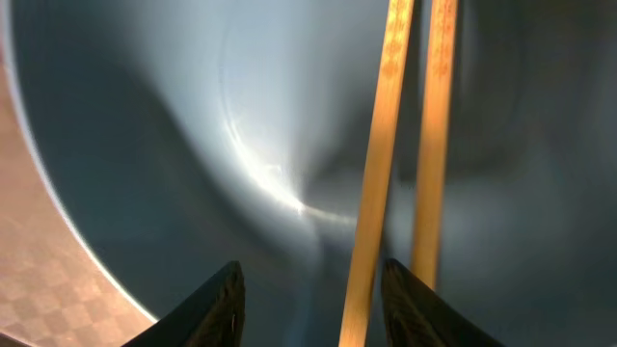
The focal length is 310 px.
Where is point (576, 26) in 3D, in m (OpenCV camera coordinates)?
(0.098, -0.052, 0.112)

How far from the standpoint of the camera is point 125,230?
3.98 inches

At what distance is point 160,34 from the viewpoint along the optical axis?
115 mm

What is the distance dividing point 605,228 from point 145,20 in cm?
17.3

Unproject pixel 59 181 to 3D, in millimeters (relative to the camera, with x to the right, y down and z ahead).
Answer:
(-71, 3, 89)

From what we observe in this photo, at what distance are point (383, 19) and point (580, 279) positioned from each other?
112 mm

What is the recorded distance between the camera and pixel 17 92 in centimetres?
8.3

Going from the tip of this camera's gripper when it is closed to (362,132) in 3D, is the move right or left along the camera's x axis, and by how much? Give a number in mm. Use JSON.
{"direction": "right", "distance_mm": 24}

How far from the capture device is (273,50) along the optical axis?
124 mm

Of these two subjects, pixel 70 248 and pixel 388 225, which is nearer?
pixel 388 225

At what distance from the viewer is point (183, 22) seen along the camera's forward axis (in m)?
0.118

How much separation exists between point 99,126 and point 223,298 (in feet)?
0.234

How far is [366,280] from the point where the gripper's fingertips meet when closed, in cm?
2.2

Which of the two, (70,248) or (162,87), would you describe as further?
(70,248)

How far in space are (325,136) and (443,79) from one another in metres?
0.048

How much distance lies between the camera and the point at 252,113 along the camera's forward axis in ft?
0.425

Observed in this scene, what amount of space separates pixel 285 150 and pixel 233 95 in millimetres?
31

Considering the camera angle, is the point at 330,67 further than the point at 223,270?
Yes

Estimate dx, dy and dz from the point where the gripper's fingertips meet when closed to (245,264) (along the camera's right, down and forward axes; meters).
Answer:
(-0.024, 0.002, 0.030)

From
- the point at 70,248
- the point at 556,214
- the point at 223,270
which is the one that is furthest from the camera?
the point at 70,248

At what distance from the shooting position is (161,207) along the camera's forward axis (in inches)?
4.47

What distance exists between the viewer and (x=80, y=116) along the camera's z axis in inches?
3.79

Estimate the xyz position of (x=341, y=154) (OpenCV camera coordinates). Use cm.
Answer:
(1.5, -0.7, 13.0)

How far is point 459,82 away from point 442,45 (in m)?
0.020

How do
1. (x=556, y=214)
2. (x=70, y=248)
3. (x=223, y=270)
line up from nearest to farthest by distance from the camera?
(x=223, y=270) → (x=556, y=214) → (x=70, y=248)

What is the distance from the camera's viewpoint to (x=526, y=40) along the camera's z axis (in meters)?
0.116

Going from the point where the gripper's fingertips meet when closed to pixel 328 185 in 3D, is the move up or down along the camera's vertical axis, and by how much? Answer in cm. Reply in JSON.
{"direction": "up", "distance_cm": 2.9}
